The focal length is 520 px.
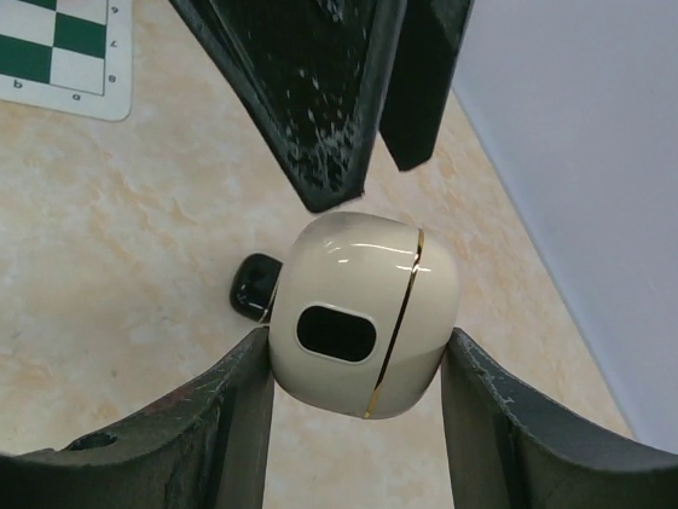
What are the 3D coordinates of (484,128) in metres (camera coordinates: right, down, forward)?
(0.191, -0.165, 0.680)

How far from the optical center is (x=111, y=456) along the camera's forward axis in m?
0.065

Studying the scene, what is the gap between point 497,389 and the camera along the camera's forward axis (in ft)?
0.312

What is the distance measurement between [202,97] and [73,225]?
0.168m

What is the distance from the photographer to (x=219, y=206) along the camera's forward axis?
44.1 cm

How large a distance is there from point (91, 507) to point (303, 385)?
0.257ft

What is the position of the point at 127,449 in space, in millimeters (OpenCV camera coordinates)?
(-28, 26, 70)

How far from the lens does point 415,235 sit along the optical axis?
4.91 inches

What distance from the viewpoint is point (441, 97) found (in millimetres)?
182

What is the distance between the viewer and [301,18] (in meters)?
0.097

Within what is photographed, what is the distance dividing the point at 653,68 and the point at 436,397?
15.50 inches

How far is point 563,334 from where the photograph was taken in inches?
23.21

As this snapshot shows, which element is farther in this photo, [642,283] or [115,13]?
[642,283]

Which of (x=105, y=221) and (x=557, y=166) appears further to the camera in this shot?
(x=557, y=166)

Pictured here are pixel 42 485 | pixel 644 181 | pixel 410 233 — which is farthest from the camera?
pixel 644 181

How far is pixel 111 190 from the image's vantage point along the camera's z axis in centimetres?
40.4

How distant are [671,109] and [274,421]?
48.0cm

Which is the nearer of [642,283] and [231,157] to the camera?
[231,157]

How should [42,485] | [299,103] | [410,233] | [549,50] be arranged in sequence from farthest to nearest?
[549,50] > [410,233] > [299,103] > [42,485]

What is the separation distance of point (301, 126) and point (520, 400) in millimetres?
65

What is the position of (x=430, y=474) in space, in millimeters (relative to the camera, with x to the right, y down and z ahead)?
(78, 187, 433)

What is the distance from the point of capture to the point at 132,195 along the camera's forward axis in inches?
16.14

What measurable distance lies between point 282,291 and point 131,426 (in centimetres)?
4.9
